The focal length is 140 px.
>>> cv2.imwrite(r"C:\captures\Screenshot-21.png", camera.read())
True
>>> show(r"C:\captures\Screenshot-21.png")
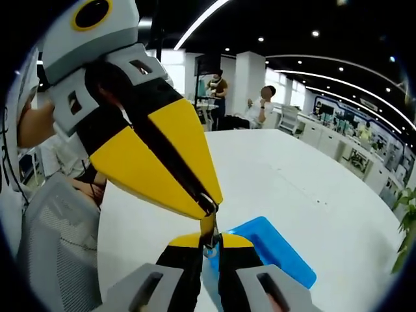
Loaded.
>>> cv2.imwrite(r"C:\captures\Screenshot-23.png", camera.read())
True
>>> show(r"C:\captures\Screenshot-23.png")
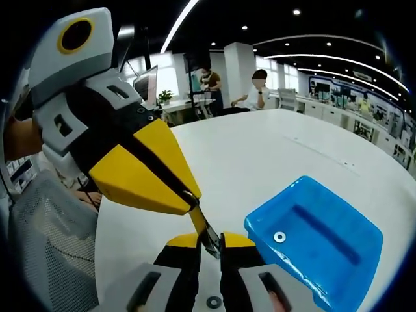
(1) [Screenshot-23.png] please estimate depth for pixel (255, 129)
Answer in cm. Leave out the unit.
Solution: 50.3
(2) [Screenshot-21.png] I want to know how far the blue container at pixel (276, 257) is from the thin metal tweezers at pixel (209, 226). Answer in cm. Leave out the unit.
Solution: 20.9
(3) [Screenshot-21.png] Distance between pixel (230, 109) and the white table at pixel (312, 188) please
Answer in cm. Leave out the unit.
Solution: 411.3
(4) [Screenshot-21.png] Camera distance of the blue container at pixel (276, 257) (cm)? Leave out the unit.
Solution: 18.7
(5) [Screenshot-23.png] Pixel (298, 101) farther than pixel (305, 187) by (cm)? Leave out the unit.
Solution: 187.4
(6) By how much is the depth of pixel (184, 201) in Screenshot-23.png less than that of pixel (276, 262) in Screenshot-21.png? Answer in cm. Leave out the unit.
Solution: 12.1
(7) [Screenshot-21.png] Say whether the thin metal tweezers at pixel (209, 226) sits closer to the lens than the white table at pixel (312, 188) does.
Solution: Yes
